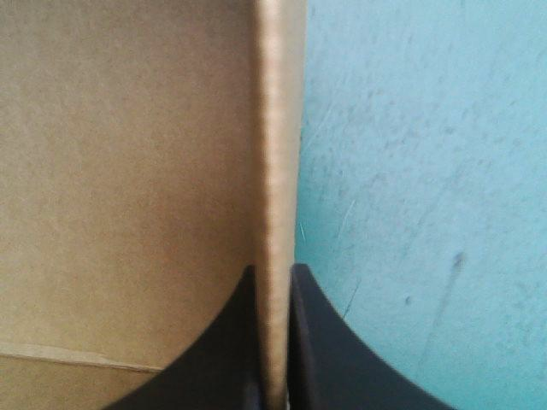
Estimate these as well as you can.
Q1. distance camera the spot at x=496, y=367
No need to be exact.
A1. 26 centimetres.

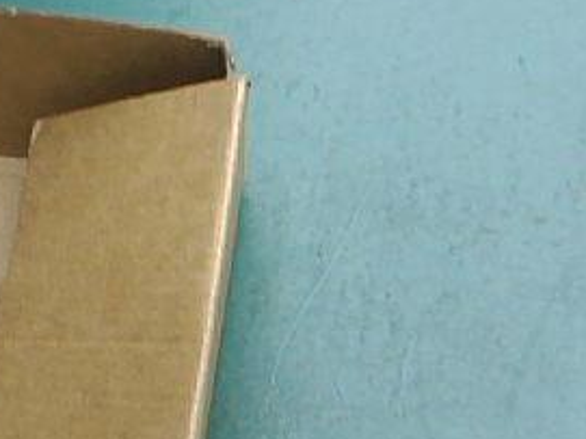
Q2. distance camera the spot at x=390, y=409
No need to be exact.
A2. 40 centimetres.

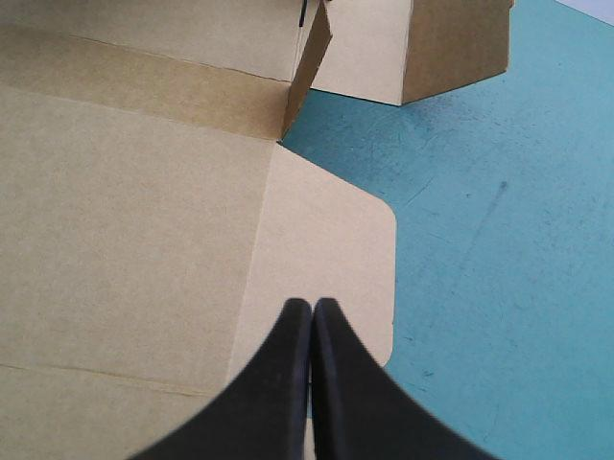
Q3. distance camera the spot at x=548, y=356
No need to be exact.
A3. 32 centimetres.

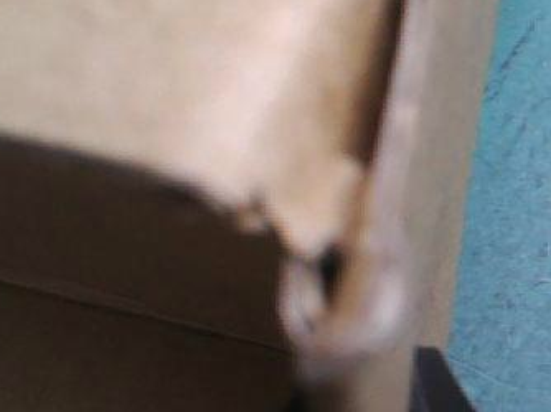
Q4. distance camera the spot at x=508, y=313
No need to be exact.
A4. 24 centimetres.

